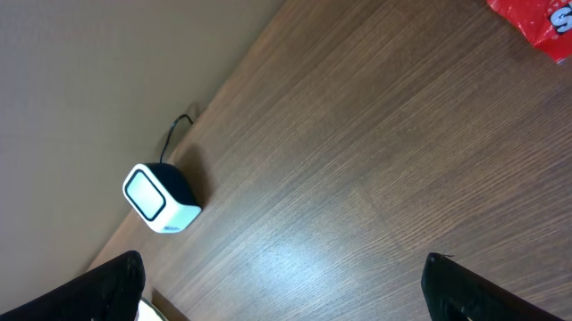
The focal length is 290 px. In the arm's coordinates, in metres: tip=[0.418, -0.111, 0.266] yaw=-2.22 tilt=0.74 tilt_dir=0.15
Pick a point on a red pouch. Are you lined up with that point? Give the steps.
Red pouch: pixel (541, 17)
Spot straight below the gripper: (419, 204)
Gap right in the image ≈ 0.107 m
Gap up in the image ≈ 0.174 m
Image right, in the arm's axes = (cos(yaw), sin(yaw)) = (cos(-2.22), sin(-2.22)) = (-0.605, -0.797)
Image up, in the arm's axes = (-sin(yaw), cos(yaw)) = (0.797, -0.605)
Move = gap right × image right + gap up × image up = 0.107 × (-0.605, -0.797) + 0.174 × (0.797, -0.605) = (0.074, -0.191) m
New position = tip + move = (0.418, -0.111) + (0.074, -0.191) = (0.492, -0.302) m
Length of the move = √(0.074² + (-0.191)²) = 0.205 m
Lined up (within 0.02 m)? 0.205 ≥ 0.02, so no
